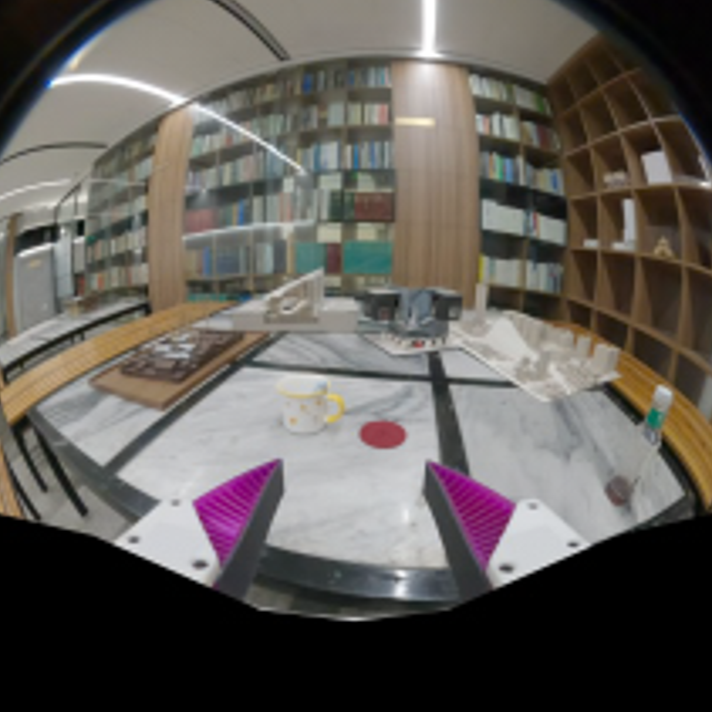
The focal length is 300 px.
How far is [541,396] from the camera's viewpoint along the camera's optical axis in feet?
2.203

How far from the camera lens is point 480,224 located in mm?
2225

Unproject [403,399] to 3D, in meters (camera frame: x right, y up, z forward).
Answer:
(0.111, -0.103, 0.682)

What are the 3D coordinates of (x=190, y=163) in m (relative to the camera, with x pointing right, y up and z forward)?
(-1.845, 2.143, 2.352)

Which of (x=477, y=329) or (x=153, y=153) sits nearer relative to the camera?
(x=477, y=329)

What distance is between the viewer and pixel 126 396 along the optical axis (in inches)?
23.59

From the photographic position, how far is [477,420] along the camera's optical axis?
1.937ft

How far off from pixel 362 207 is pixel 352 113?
0.997 meters

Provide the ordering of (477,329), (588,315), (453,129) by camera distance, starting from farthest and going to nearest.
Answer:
(588,315) > (453,129) > (477,329)

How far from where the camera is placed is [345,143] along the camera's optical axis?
7.387 feet

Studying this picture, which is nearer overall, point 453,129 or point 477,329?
point 477,329

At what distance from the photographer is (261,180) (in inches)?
92.96

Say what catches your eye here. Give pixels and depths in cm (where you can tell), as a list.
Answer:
- small bottle [656, 416]
- round red coaster [382, 430]: 56.3 cm
- white marble-look table [214, 450]: 47.5 cm
- dark strip [450, 409]: 63.3 cm

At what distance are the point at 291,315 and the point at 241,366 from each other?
0.403 m

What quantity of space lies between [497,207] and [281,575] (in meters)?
2.779

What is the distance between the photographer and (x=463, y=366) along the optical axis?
0.883 metres

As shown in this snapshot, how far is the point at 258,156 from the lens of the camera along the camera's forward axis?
2.274m

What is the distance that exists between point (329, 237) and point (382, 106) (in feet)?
4.700
